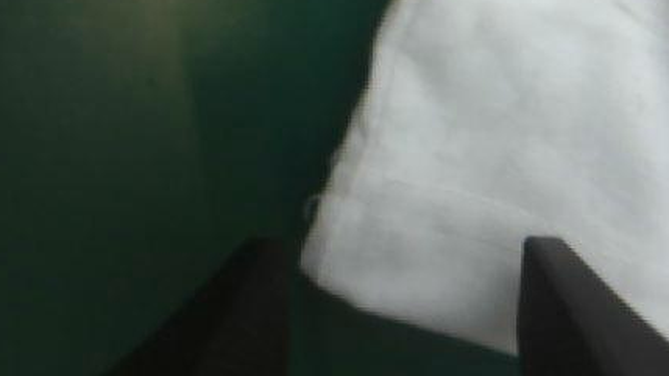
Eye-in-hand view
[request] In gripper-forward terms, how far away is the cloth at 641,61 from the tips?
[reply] 1.5 cm
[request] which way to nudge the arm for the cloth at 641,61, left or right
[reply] right
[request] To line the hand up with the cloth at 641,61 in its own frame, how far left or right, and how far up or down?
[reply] right: 3.7 cm and up: 3.3 cm
